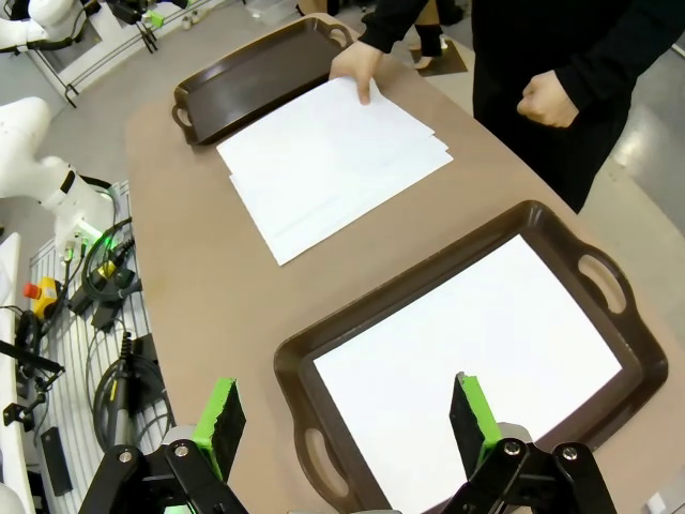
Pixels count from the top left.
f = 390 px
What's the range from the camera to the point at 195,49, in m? Around 2.87 meters.
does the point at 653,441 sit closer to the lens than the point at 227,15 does Yes.
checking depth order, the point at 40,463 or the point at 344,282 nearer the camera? The point at 344,282.
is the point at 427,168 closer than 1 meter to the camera Yes.
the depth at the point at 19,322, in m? It's roughly 0.75 meters from the lens.
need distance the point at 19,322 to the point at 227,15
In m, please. Looks like 3.58 meters.
